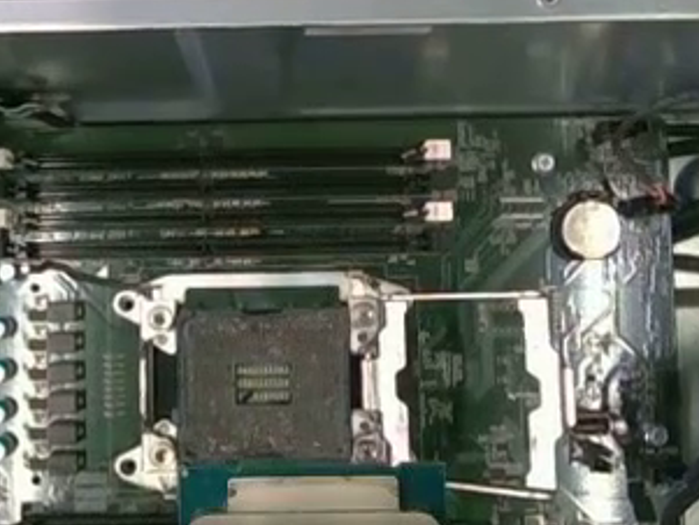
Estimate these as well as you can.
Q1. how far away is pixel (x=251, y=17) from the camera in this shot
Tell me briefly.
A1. 17.3 cm or so.

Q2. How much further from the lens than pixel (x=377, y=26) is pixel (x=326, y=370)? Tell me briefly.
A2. Close to 13.8 cm.

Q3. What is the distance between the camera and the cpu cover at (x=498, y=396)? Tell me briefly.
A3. Somewhere near 32.6 cm.

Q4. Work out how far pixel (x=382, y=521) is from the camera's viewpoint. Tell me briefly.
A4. Around 15.7 cm.

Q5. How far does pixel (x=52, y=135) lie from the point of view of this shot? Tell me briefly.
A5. Looks like 31.4 cm.

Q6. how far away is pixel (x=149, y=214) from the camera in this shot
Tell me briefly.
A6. 31.6 cm or so.

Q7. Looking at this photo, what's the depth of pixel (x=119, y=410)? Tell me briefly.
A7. Depth: 31.5 cm.

